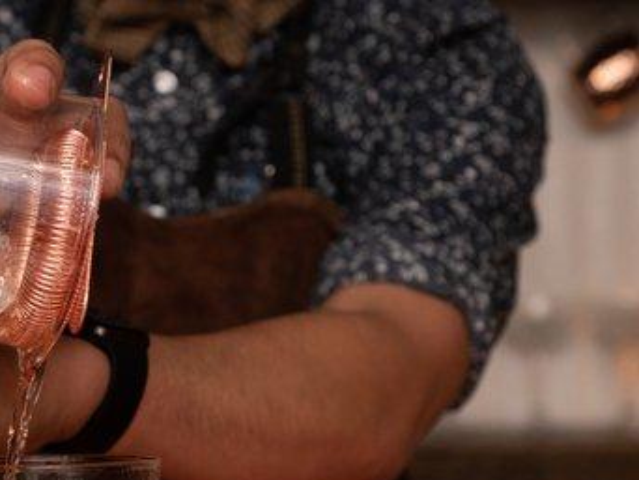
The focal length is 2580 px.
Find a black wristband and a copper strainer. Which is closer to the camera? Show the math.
Black wristband: at (118, 387), depth ≈ 108.7 cm
Copper strainer: at (56, 238), depth ≈ 90.4 cm
Depths: 90.4 < 108.7
Closer to the camera: copper strainer
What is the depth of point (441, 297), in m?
1.29
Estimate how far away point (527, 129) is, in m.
1.37
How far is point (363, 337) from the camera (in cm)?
124.3
